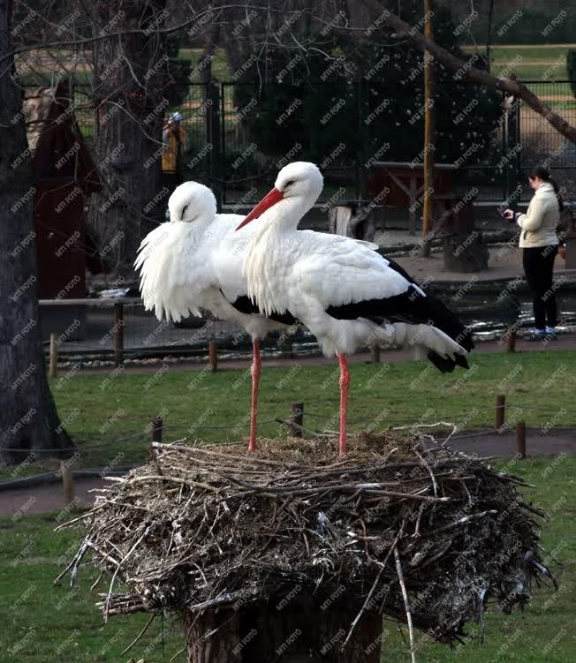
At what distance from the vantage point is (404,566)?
5742 millimetres

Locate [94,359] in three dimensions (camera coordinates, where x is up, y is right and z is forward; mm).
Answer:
(-358, -2445, 17922)

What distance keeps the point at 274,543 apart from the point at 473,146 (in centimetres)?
2222

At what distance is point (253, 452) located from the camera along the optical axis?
686cm

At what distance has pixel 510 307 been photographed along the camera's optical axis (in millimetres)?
20125

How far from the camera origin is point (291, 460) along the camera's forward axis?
6660mm

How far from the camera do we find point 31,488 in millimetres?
12195

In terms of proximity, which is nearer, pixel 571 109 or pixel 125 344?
pixel 125 344

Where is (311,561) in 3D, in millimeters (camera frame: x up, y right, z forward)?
(-923, 94, 5668)

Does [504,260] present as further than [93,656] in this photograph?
Yes

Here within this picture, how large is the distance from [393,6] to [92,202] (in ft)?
29.2

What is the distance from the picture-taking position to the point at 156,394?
1577cm

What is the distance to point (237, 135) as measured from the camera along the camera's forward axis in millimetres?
27297

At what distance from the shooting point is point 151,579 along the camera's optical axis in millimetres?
5738

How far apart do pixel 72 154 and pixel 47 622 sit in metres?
10.4

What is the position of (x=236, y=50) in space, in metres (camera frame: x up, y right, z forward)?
(5.20, -0.96, 26.17)

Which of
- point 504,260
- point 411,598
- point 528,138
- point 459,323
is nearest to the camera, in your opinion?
point 411,598

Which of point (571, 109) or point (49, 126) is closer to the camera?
point (49, 126)

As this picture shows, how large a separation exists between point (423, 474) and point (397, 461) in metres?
0.24

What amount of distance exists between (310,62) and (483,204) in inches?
181

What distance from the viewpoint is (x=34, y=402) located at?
12969mm

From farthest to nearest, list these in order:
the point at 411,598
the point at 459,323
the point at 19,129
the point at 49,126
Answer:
the point at 49,126, the point at 19,129, the point at 459,323, the point at 411,598

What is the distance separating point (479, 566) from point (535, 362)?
37.0 ft
